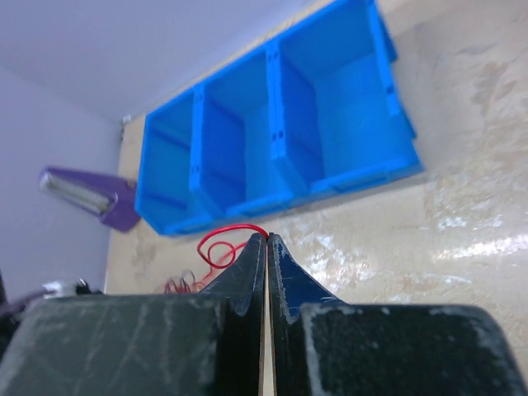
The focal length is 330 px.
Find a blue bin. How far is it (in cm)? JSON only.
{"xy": [166, 202], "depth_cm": 61.8}
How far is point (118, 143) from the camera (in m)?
0.973
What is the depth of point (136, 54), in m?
0.751
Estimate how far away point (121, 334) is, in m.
0.031
